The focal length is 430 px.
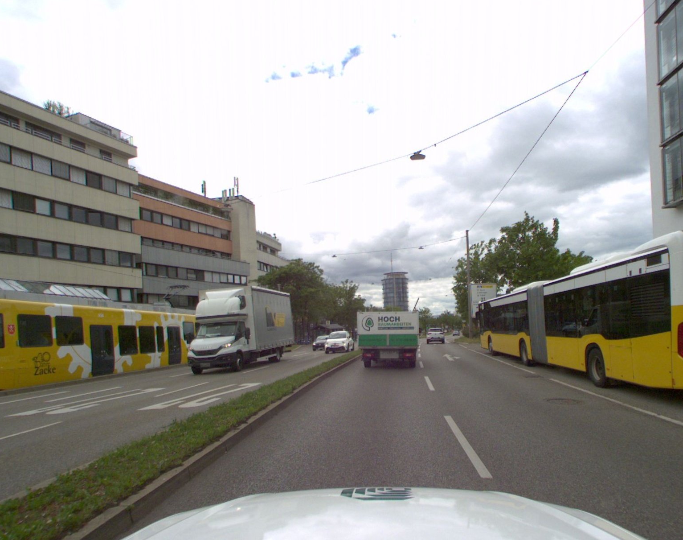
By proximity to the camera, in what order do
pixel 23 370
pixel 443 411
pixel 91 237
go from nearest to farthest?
pixel 443 411 < pixel 23 370 < pixel 91 237

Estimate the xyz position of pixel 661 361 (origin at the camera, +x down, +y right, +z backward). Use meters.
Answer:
(1.60, 5.77, -7.24)

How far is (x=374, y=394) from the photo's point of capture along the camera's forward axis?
952 centimetres

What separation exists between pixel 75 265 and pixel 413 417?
45478 millimetres

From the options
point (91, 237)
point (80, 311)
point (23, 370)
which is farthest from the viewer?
point (91, 237)

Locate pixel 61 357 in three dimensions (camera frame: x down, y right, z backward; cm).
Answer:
(351, -1100, -1764)

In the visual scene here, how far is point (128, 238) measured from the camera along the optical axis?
162 feet

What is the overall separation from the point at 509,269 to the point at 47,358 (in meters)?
22.2

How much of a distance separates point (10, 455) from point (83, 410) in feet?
13.2

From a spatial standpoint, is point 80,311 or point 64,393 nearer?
point 64,393

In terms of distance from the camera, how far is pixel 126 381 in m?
16.9

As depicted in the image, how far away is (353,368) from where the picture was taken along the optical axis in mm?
15688

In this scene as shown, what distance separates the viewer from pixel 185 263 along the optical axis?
204 ft

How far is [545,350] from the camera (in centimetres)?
1338

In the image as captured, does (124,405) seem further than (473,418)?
Yes

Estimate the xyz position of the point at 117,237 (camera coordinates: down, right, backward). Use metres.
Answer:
(-3.08, -23.45, -48.32)

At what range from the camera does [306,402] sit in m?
8.67

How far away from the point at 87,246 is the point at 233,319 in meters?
33.2

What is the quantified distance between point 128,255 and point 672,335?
169 ft

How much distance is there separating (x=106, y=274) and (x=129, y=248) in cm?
415

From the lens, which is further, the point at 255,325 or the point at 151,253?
the point at 151,253

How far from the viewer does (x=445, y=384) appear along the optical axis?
10.9m

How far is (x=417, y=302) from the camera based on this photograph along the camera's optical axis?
14.5m
